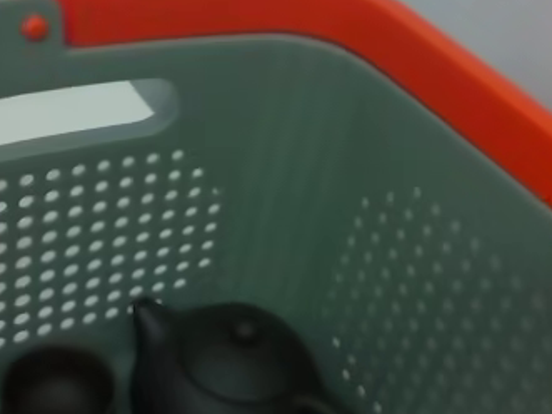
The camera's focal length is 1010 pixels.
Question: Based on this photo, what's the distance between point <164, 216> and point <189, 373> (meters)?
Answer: Approximately 0.066 meters

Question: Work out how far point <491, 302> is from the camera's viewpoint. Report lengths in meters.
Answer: Approximately 0.368 meters

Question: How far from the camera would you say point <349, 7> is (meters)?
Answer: Approximately 0.385 meters

